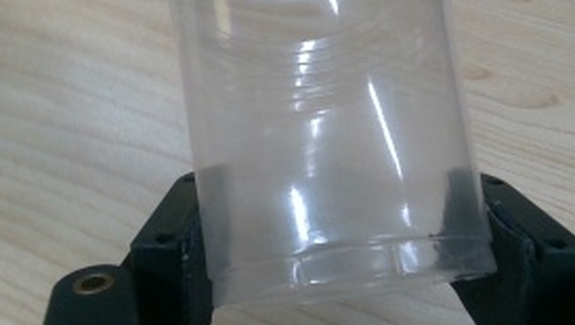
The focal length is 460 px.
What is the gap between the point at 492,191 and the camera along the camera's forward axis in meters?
0.092

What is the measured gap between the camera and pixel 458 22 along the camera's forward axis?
22.4 cm

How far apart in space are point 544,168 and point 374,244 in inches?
6.06

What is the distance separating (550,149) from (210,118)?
0.172 meters

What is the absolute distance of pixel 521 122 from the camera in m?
0.202

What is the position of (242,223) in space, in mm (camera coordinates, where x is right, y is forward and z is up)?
(-8, 76, -10)

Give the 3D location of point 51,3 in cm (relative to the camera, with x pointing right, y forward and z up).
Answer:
(-10.5, 20.5, 7.1)

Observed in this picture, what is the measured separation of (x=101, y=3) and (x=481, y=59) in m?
0.177

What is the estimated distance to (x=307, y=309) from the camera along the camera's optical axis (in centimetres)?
15.7

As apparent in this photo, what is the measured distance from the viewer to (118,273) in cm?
7.0

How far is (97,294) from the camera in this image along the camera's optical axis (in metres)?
0.065

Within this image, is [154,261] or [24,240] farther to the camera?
[24,240]

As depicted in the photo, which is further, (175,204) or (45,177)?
(45,177)

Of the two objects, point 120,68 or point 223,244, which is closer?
point 223,244

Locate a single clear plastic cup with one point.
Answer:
[330, 107]

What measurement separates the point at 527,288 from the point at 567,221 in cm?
13.4

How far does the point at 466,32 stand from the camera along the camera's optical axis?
0.728 ft

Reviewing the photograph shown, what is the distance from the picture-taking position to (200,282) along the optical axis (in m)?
0.079
